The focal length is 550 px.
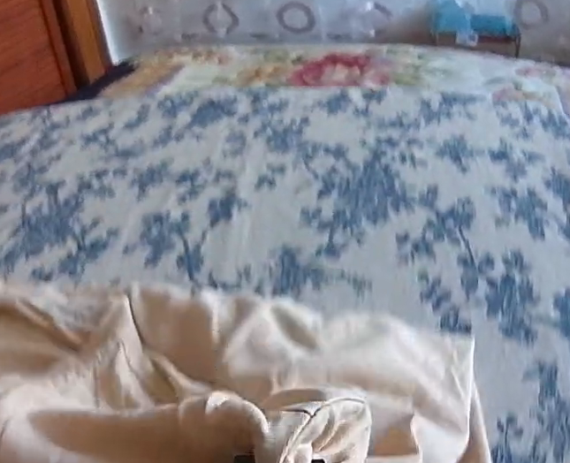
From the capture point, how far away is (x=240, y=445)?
0.396 feet

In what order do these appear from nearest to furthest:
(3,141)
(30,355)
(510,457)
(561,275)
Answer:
1. (510,457)
2. (30,355)
3. (561,275)
4. (3,141)

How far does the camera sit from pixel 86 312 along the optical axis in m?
0.243

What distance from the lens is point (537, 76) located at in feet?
4.133

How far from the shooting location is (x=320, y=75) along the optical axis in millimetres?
1312

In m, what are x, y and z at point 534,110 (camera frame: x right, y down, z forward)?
(0.216, -0.113, 0.438)

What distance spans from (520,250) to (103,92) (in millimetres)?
1225

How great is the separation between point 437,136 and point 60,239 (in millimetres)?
285

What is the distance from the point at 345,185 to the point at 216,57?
1.245 metres

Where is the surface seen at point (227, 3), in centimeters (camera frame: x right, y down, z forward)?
(-23.1, -96.2, 214.3)

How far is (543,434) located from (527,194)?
18.4cm

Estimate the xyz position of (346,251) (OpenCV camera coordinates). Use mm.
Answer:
(34, 11, 299)

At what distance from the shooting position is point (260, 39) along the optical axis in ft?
7.233

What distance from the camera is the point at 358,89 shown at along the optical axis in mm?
501

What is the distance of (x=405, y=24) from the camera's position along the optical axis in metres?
2.006

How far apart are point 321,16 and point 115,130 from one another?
1.785m

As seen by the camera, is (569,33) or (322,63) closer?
(322,63)

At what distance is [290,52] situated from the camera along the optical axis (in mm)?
1490

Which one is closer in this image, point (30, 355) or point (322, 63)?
point (30, 355)

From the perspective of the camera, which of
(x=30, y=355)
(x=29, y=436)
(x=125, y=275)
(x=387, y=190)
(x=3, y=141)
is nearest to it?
(x=29, y=436)

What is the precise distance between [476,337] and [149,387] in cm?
14.5

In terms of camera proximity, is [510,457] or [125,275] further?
[125,275]

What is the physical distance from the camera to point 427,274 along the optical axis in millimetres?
276
